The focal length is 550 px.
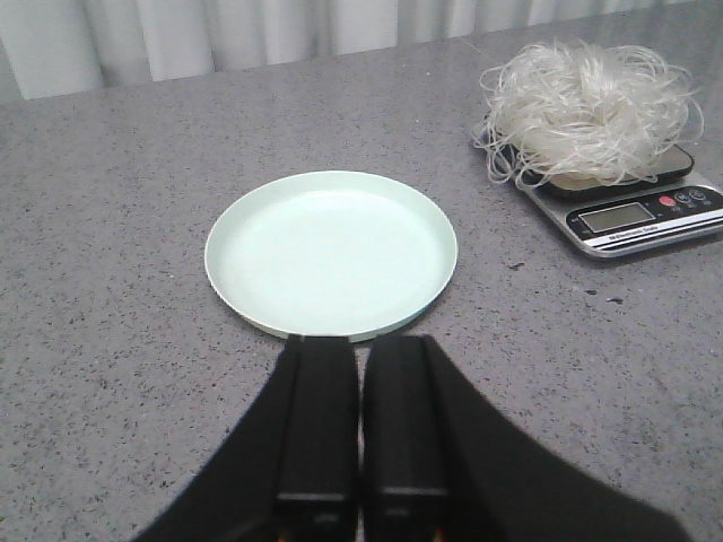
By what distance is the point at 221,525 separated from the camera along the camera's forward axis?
0.214 feet

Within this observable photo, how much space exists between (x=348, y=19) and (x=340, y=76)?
0.101 m

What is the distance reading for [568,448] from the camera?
30.4cm

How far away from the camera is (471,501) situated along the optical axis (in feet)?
0.230

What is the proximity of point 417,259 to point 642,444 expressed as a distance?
0.184 m

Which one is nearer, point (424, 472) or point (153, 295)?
point (424, 472)

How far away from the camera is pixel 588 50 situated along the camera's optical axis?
0.448 m

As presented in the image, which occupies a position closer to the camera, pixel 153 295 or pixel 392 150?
pixel 153 295

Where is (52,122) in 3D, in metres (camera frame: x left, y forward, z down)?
(0.326, 0.587, -0.130)

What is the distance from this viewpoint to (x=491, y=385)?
0.334 m

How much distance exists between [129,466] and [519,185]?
0.348 m

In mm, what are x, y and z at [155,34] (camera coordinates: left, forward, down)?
(236, 636, -241)

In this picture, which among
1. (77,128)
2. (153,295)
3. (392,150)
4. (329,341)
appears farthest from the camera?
(77,128)

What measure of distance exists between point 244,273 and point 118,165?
211 millimetres

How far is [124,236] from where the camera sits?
17.46 inches

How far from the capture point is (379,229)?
0.441m

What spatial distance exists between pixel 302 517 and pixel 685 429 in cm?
31.2

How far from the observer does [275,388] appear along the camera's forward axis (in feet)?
0.307

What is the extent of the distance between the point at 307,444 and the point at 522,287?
13.33 inches

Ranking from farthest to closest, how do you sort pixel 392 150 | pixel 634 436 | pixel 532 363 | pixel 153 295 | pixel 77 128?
1. pixel 77 128
2. pixel 392 150
3. pixel 153 295
4. pixel 532 363
5. pixel 634 436

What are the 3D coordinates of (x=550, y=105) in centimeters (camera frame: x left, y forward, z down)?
(-14.9, 44.0, -11.1)

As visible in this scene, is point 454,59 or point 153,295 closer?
point 153,295

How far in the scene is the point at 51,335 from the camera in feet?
1.200
